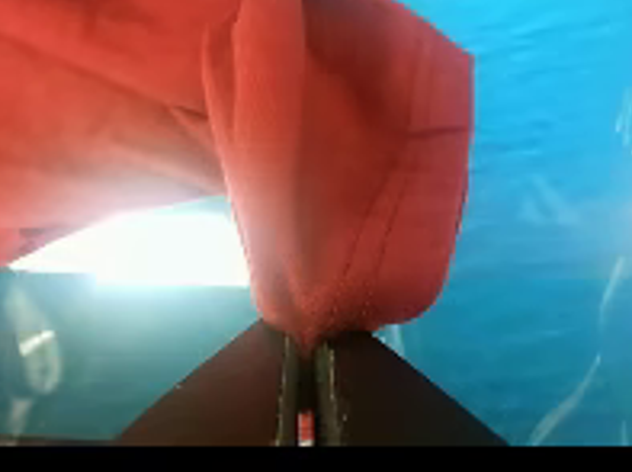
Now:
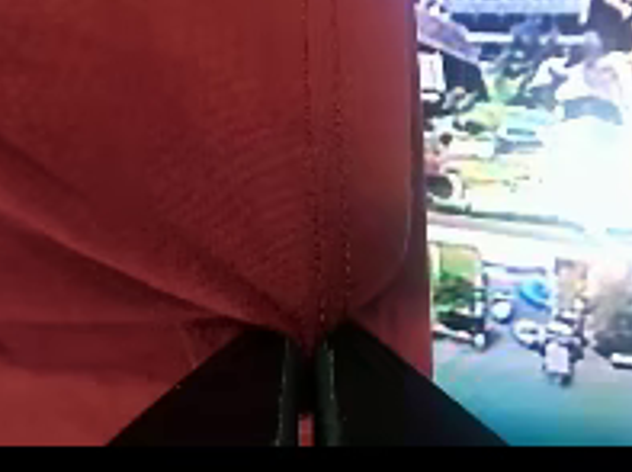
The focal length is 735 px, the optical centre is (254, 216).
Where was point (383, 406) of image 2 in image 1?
on the gripper
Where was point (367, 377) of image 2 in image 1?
on the gripper
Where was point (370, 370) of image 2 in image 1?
on the gripper
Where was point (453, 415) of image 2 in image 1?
on the gripper
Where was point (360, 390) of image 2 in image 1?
on the gripper
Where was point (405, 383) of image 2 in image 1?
on the gripper
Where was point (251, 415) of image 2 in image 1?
on the gripper
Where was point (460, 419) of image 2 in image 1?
on the gripper
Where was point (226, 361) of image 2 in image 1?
on the gripper
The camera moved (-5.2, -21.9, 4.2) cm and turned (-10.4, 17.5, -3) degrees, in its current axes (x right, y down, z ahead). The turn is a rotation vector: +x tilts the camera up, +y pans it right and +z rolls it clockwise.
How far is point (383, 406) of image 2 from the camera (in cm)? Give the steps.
Same point in image 1: it moves with the camera, so can't triangulate
Estimated depth ≈ 11.3 cm
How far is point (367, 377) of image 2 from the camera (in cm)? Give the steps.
Same point in image 1: it moves with the camera, so can't triangulate
Estimated depth ≈ 12.5 cm
